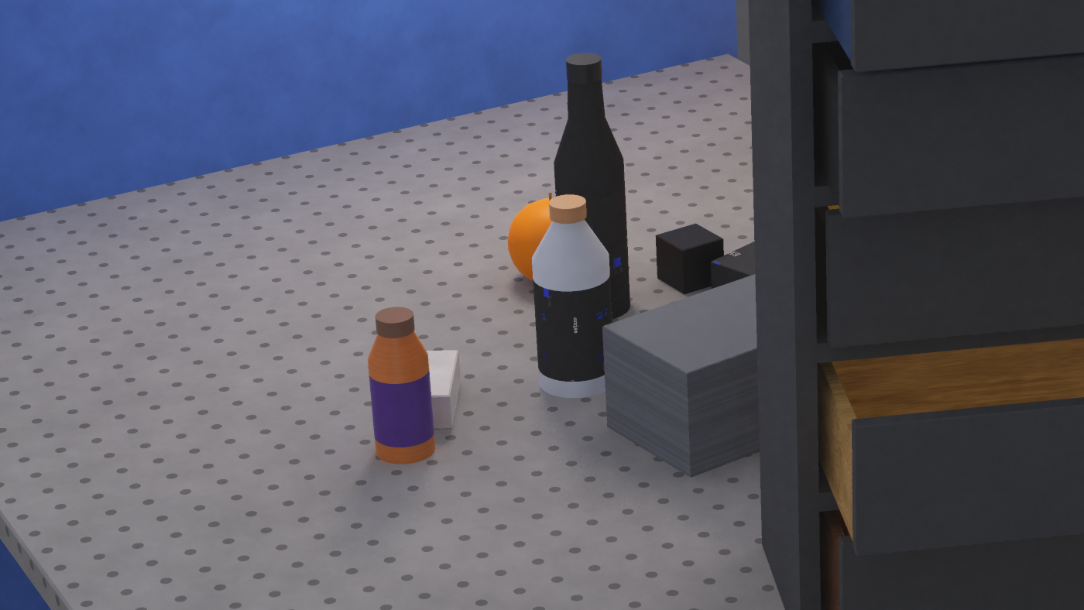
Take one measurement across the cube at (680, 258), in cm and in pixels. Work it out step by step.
Actual size ~ 5.6 cm
Edge pixels: (657, 260), (720, 257)
Size in pixels = sqrt((720 - 657)**2 + (260 - 257)**2) = 63 px
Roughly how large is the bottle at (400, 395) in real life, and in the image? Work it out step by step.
Actual size ~ 12.5 cm
Edge pixels: (393, 307), (406, 463)
Size in pixels = sqrt((406 - 393)**2 + (463 - 307)**2) = 157 px
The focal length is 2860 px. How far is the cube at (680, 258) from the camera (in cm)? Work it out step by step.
Depth = focal length * actual size / size in pixels = 2860 * 5.6 / 63 = 254.2 cm
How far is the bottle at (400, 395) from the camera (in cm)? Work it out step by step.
Depth = focal length * actual size / size in pixels = 2860 * 12.5 / 157 = 227.7 cm
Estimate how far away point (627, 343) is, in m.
2.232
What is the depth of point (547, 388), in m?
2.355
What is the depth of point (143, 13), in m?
2.749
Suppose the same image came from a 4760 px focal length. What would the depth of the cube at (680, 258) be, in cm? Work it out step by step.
Depth = focal length * actual size / size in pixels = 4760 * 5.6 / 63 = 423.1 cm
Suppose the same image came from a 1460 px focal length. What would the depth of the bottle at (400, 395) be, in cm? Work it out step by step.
Depth = focal length * actual size / size in pixels = 1460 * 12.5 / 157 = 116.2 cm
